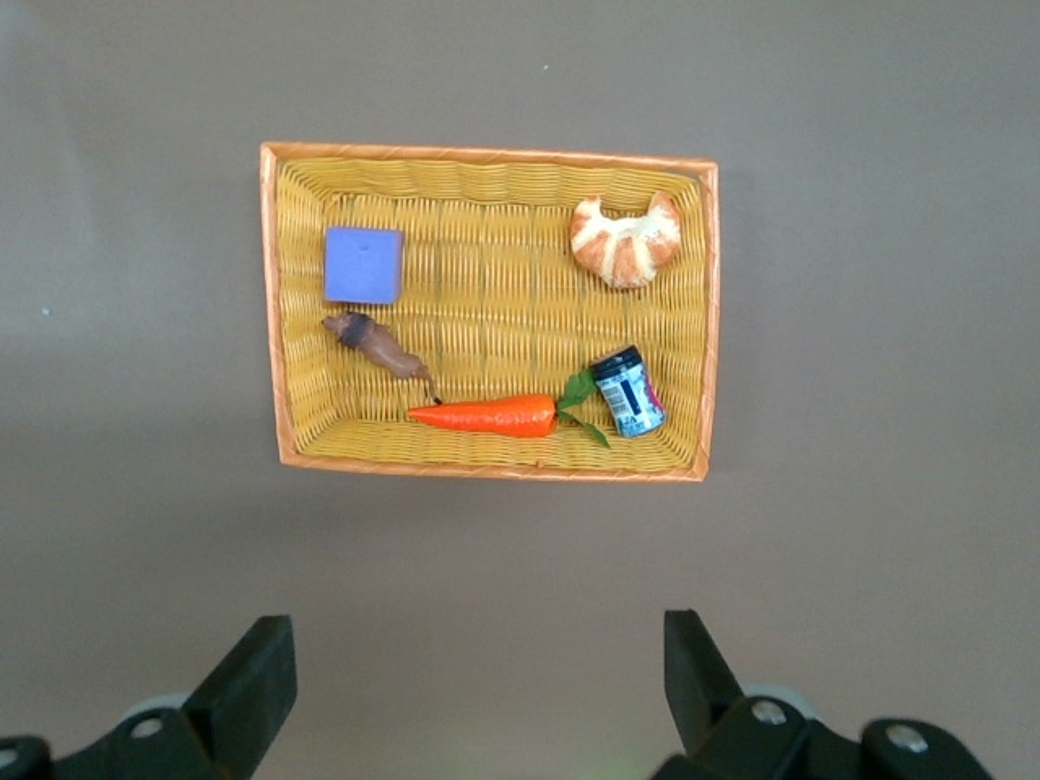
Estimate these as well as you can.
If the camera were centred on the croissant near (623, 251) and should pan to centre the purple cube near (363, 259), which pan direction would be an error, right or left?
right

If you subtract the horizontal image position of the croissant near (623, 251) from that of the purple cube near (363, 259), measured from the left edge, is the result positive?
no

